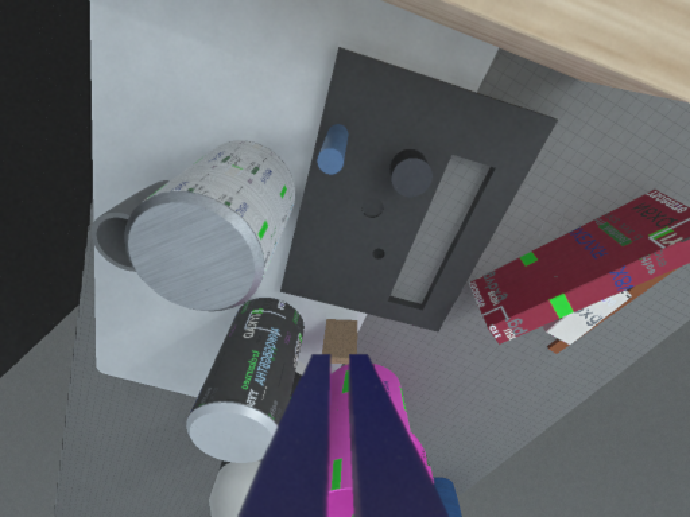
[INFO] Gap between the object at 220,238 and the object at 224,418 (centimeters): 6.6
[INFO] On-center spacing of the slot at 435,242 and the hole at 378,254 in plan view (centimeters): 4.6
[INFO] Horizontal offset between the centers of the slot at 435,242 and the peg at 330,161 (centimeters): 11.3
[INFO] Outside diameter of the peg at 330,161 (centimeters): 1.4
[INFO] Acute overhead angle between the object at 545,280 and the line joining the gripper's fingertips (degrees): 37
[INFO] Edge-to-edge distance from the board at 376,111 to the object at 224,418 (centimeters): 1.2
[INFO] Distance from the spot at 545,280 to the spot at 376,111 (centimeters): 17.3
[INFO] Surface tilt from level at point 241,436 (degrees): 0
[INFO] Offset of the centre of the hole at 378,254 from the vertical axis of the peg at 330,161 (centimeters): 10.0
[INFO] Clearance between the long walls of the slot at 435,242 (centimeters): 3.3
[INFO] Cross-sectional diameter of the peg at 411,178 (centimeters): 2.7
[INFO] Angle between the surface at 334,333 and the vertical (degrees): 0
